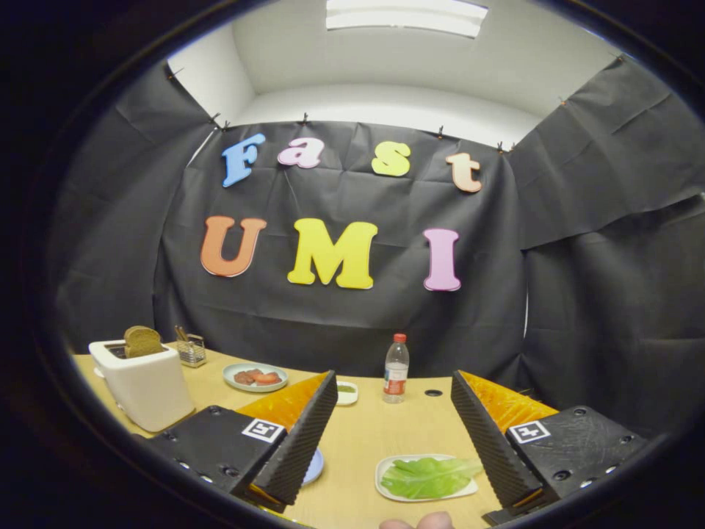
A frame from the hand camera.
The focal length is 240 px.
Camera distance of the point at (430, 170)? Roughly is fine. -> Around 103cm
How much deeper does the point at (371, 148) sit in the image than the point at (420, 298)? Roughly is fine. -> Around 14cm
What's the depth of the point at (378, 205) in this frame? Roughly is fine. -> Around 102cm
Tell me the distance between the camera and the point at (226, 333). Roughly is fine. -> Around 90cm
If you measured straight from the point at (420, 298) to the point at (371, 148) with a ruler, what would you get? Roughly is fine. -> Around 87cm
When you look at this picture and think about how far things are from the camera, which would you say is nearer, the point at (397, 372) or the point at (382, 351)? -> The point at (397, 372)
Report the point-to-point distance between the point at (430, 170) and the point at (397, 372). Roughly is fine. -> Around 101cm
